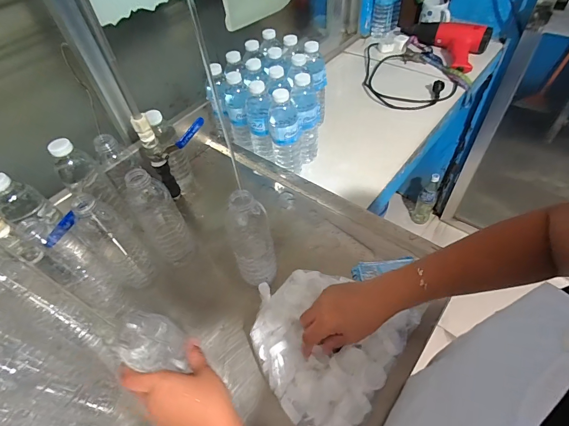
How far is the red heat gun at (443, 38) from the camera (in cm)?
102.7
